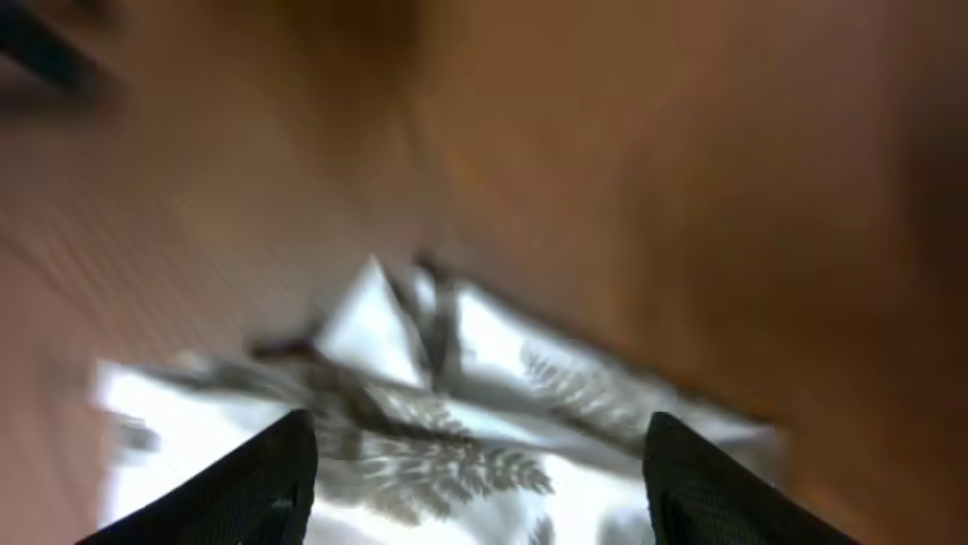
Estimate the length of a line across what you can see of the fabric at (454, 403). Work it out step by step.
Real span: about 31.4 cm
Edge pixels: (98, 402), (705, 405)
Span in pixels = sqrt((705 - 98)^2 + (405 - 402)^2) = 607 px
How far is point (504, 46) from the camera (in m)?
0.248
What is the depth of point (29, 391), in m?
0.278
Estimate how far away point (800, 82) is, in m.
0.220
